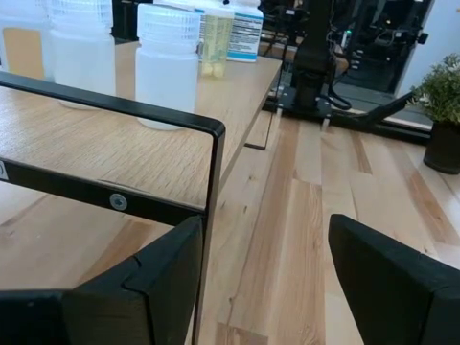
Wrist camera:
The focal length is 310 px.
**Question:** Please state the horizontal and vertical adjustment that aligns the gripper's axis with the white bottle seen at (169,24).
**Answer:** Left: 4.3 cm, up: 7.3 cm

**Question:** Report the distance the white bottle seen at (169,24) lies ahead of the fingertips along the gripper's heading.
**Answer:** 6.6 cm

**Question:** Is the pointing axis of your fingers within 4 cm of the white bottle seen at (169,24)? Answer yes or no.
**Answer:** No

